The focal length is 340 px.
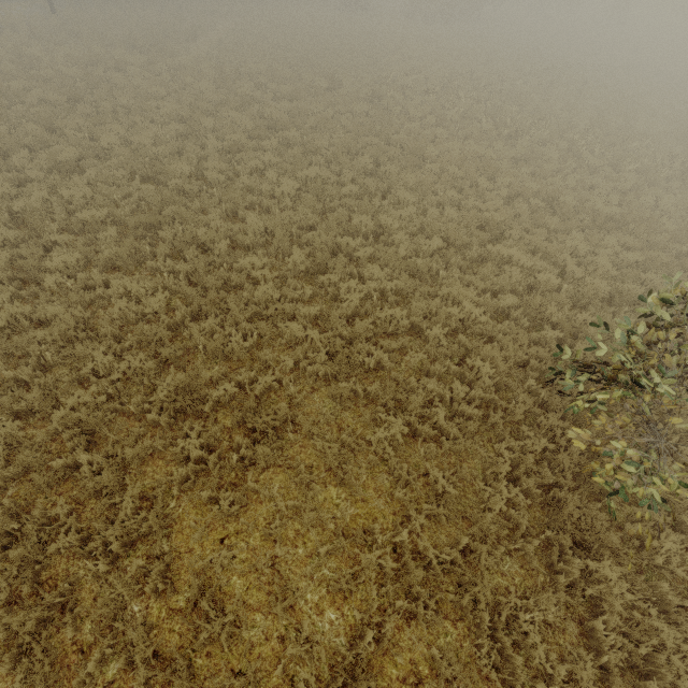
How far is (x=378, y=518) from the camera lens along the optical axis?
531cm

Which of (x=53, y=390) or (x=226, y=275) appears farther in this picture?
(x=226, y=275)

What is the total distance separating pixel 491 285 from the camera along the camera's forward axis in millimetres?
8992

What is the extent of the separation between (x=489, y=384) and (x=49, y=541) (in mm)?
7400

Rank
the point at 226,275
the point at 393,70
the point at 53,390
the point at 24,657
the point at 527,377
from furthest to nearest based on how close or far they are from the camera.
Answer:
the point at 393,70 > the point at 226,275 > the point at 527,377 > the point at 53,390 > the point at 24,657

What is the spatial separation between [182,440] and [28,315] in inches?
170

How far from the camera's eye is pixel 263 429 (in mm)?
5762

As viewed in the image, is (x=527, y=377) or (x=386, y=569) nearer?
(x=386, y=569)

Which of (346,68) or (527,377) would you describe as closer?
(527,377)

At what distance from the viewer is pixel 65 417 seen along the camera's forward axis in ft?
17.0

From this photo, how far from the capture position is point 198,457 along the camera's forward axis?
546 centimetres

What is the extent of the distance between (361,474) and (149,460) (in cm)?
340

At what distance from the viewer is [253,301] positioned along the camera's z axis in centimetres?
759

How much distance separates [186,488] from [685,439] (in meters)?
8.88

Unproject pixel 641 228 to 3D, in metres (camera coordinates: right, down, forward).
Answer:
(9.22, -3.59, 10.67)

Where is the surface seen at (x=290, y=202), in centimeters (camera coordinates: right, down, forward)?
(-157, -416, 1012)

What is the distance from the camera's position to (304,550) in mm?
4941

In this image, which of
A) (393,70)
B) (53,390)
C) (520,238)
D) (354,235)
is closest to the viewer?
(53,390)

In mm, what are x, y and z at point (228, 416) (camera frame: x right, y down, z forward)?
(-2058, 1292, 6125)

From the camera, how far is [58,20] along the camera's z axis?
65.2 feet

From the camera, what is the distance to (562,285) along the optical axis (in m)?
9.07
